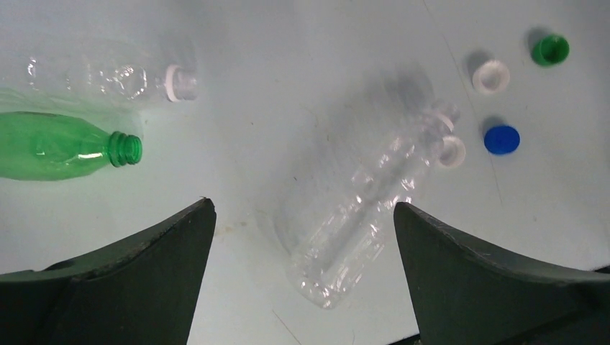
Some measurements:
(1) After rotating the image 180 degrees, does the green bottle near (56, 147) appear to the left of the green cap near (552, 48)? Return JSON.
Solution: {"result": "no"}
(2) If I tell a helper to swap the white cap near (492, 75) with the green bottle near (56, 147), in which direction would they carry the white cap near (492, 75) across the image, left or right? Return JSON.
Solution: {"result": "left"}
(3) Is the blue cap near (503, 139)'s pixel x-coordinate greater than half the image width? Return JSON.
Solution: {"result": "yes"}
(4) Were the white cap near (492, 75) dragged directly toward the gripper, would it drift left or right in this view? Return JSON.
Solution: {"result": "left"}
